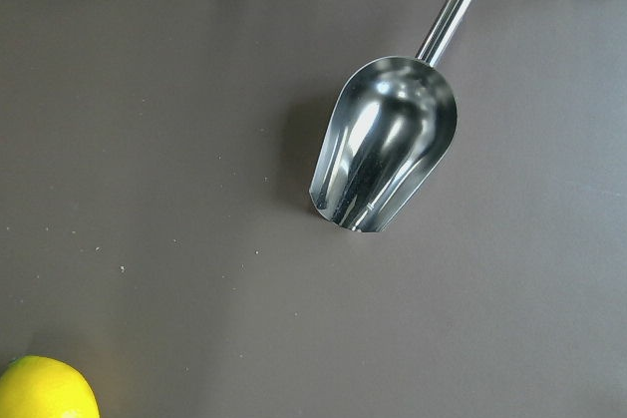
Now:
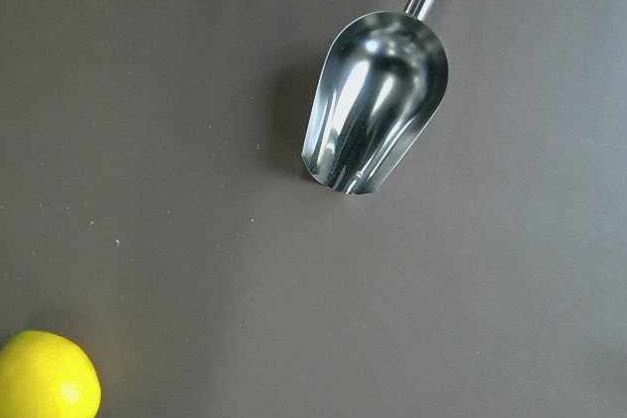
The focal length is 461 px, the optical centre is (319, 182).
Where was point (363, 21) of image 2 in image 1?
[376, 64]
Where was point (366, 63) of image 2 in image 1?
[376, 103]
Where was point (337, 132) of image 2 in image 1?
[345, 168]
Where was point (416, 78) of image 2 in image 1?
[425, 120]
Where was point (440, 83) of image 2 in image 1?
[448, 128]
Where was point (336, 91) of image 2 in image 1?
[347, 128]
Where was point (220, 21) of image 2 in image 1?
[234, 54]
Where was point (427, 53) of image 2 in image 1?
[437, 98]
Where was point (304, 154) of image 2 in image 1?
[312, 189]
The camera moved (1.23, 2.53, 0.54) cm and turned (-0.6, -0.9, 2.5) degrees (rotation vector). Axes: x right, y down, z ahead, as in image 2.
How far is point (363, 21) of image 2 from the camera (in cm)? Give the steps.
Match in image 1: (376, 64)
Lens distortion: small
With the camera's turn undone = (376, 64) rotated by (0.6, 0.9, -2.5) degrees = (378, 56)
Shift in y = 56 - 21 = 35 px
Pixels from centre = 56 - 182 = -126 px
Depth = (focal length * move down - pixels from centre * move ahead) / shift = (461 * 2.53 - (-126) * 0.54) / 35 = (1166.33 - (-68.04)) / 35 = 1234.37 / 35 = 35.3 cm
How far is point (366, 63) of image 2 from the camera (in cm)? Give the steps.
Match in image 1: (376, 103)
Lens distortion: small
With the camera's turn undone = (376, 103) rotated by (0.6, 0.9, -2.5) degrees = (380, 95)
Shift in y = 95 - 63 = 32 px
Pixels from centre = 95 - 182 = -87 px
Depth = (focal length * move down - pixels from centre * move ahead) / shift = (461 * 2.53 - (-87) * 0.54) / 32 = (1166.33 - (-46.98)) / 32 = 1213.31 / 32 = 37.9 cm
